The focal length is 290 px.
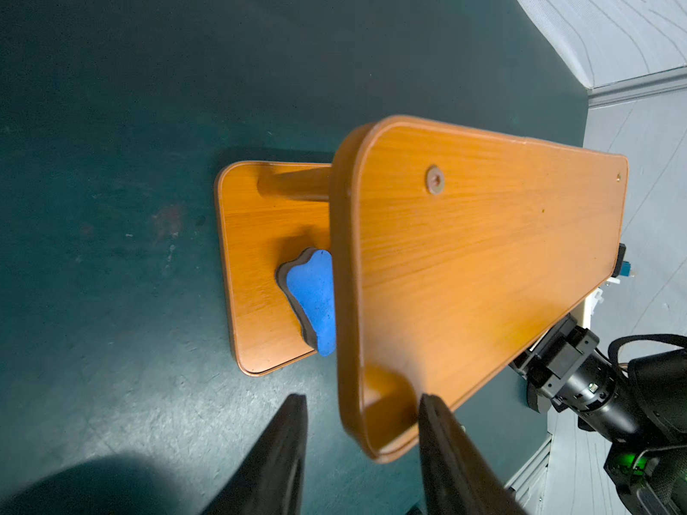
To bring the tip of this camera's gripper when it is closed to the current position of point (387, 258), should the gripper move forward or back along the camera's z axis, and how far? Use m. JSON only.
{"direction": "back", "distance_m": 0.020}

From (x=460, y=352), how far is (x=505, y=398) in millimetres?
476

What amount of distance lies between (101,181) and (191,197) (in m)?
0.04

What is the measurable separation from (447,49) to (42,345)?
370mm

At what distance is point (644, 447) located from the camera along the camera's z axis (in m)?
0.23

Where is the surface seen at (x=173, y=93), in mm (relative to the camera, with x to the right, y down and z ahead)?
(-92, -84, 163)

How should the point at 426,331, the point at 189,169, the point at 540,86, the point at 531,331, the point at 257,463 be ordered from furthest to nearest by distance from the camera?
the point at 540,86 > the point at 189,169 > the point at 531,331 > the point at 426,331 > the point at 257,463

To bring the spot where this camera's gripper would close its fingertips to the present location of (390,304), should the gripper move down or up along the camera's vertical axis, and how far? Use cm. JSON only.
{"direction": "up", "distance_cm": 3.6}

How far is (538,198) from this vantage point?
0.423 feet

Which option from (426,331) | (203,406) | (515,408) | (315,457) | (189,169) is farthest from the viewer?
(515,408)

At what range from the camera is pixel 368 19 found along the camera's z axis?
0.23 meters

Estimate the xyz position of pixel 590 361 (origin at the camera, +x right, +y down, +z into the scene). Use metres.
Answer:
(0.218, 0.086, 0.240)

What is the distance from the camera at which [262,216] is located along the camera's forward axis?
0.19 metres

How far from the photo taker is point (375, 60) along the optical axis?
235 millimetres

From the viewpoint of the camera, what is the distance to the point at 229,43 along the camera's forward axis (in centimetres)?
17.4

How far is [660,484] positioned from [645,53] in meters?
0.58

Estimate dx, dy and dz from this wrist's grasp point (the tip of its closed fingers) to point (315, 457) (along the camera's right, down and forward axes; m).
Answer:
(-0.030, 0.112, 0.158)

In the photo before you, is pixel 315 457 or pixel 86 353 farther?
pixel 315 457

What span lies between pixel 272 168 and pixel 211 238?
5.5 centimetres

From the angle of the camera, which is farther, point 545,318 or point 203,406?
point 203,406

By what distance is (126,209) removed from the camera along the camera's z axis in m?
0.16

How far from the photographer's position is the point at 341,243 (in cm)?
7.2

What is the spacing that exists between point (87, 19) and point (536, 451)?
0.88 metres

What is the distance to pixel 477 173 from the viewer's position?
9.5cm

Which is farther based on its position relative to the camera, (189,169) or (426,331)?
(189,169)

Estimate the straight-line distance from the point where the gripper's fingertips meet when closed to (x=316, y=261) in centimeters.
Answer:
10.9

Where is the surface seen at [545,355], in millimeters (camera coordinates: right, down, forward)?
(174, 79, 238)
